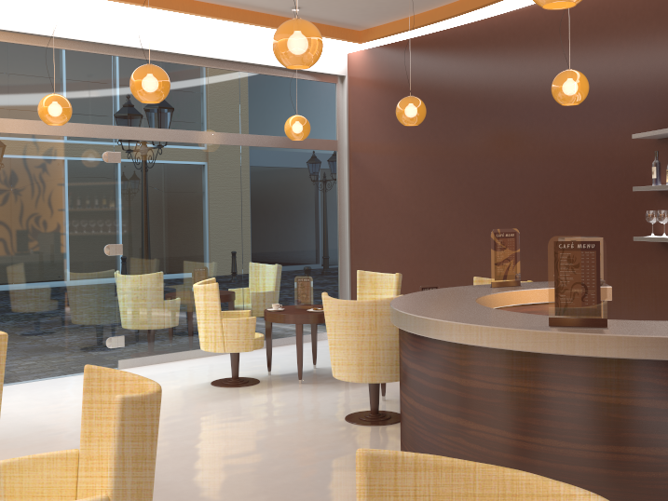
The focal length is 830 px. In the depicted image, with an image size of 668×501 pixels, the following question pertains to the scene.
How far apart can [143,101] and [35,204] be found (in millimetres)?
2852

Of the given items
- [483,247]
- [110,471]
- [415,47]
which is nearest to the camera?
[110,471]

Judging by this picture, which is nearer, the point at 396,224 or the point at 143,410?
the point at 143,410

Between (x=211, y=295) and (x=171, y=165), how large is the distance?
223 centimetres

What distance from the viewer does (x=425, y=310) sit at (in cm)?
450

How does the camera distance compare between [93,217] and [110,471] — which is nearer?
[110,471]

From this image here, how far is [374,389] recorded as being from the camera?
6.60 meters

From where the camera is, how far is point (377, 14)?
966cm

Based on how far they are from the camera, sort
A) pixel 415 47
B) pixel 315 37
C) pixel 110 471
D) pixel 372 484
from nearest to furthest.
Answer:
pixel 372 484
pixel 110 471
pixel 315 37
pixel 415 47

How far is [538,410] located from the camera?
373 cm

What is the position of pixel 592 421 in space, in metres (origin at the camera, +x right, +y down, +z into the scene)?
(1.12, 0.74, 3.60)

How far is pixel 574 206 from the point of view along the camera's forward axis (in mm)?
8079

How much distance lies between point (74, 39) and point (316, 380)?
4.30 m

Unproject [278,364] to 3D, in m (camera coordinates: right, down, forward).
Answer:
(-0.61, 1.26, 9.17)

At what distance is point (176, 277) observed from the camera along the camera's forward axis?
9.48 metres

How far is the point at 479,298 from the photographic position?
517 cm

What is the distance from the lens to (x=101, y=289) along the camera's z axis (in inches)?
350

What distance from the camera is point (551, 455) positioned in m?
3.70

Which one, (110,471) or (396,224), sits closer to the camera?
(110,471)

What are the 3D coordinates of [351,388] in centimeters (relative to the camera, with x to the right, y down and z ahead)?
(17, 130, 780)

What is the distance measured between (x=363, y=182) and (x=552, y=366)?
7302 mm

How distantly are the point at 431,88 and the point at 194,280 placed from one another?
11.9 ft

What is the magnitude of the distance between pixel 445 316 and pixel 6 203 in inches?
220
